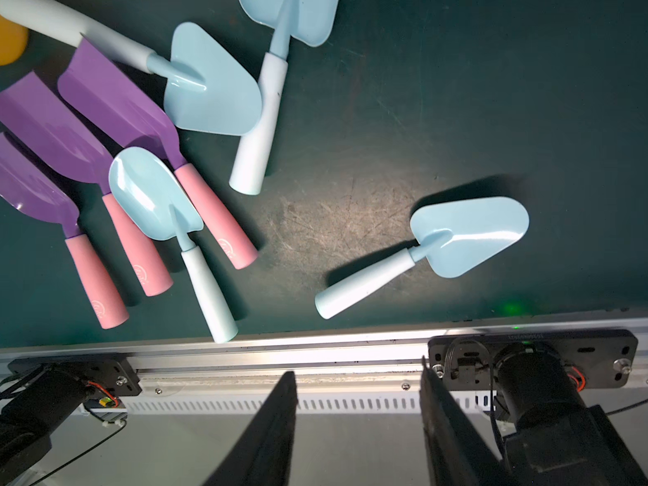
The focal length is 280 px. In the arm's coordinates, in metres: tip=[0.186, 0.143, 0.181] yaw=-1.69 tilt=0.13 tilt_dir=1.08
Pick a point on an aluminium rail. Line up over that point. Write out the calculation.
Aluminium rail: at (342, 344)
Going straight down, the gripper lands at: (377, 210)
Offset right in the picture: about -0.036 m
Offset up in the picture: about -0.157 m
Picture right, in the arm's axes = (cos(yaw), sin(yaw)) = (cos(-1.69), sin(-1.69)) = (-0.119, -0.993)
Picture up, in the arm's axes = (-sin(yaw), cos(yaw)) = (0.993, -0.119)
Move = offset right * picture right + offset up * picture up = -0.036 * (-0.119, -0.993) + (-0.157) * (0.993, -0.119) = (-0.152, 0.054) m
Goal = tip + move = (0.186, 0.143) + (-0.152, 0.054) = (0.034, 0.197) m
Length of the move = sqrt((-0.152)^2 + 0.054^2) = 0.161 m
Lined up to begin with (within 0.02 m)? 0.161 >= 0.02, so no
